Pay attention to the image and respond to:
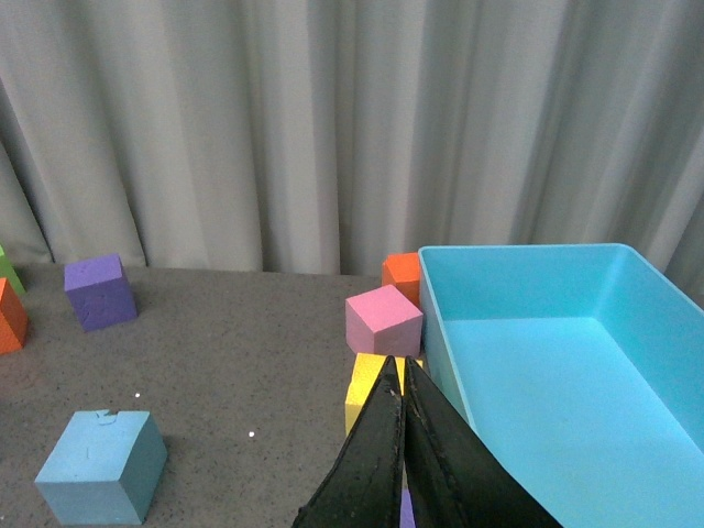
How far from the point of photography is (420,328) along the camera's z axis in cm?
45.3

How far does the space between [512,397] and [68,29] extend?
1.982ft

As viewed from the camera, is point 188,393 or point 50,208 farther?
point 50,208

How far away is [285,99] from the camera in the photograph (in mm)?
506

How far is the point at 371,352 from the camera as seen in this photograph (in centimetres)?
44.0

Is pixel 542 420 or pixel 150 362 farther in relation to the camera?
pixel 150 362

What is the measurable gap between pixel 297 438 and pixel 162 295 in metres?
0.299

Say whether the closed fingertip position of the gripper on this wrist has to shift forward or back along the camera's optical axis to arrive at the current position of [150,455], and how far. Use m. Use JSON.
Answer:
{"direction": "forward", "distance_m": 0.242}

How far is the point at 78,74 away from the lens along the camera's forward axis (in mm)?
489

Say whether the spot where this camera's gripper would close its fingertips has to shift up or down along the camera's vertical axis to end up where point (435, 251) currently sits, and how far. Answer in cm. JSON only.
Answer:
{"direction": "up", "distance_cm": 4.2}

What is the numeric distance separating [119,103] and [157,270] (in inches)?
8.93

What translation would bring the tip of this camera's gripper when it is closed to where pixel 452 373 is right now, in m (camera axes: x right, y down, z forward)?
(0.068, 0.057, 0.232)

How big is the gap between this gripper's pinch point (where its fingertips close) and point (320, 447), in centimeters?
31.7

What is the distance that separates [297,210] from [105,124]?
256 mm

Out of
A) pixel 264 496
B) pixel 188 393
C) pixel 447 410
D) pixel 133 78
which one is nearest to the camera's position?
pixel 447 410

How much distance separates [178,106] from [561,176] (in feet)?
1.615

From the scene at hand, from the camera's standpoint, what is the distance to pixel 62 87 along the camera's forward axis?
0.488m

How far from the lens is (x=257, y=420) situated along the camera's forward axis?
0.409 metres

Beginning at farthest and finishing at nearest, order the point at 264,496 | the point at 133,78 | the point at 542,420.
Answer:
the point at 133,78, the point at 542,420, the point at 264,496

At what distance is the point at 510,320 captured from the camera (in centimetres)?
53.3

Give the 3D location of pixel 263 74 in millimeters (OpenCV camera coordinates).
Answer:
(-105, -228, 510)

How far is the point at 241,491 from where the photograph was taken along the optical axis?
0.350 metres

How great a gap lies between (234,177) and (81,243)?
24.3 centimetres

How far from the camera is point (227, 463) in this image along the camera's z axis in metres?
0.371

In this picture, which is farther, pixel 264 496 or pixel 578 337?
pixel 578 337

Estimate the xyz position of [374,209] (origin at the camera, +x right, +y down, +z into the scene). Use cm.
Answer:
(3.0, -8.3, 60.7)

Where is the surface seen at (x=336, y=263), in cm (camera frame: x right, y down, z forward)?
(-2.4, -0.8, 62.9)
